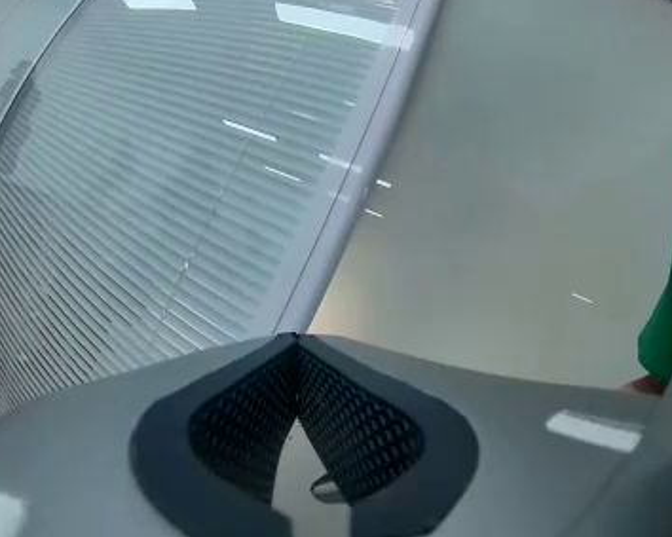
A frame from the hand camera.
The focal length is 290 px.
Pixel (507, 310) sits 399 mm from the camera.
Pixel (158, 295) and pixel (164, 80) sit about 421 mm from each other.
The z-distance from the camera to pixel (281, 268) is 390 mm.
Pixel (439, 147) is at a depth of 410 mm.
Measured from the camera, pixel (186, 188) is 410 mm away.
The estimated depth of pixel (158, 295) from the camera is 411 mm.
Straight-line distance, pixel (439, 147) to pixel (507, 310): 263 mm.
